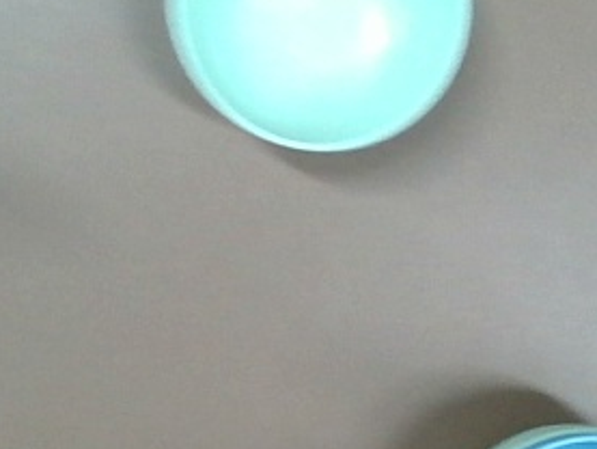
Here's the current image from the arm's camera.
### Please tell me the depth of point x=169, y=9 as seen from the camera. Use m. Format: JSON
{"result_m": 0.438}

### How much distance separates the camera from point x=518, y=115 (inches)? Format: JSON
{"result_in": 17.7}

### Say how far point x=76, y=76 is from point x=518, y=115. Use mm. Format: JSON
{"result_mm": 233}

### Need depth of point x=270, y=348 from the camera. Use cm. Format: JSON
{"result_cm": 45.0}

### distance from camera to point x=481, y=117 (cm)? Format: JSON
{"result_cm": 44.8}

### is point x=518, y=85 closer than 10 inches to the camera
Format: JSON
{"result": false}

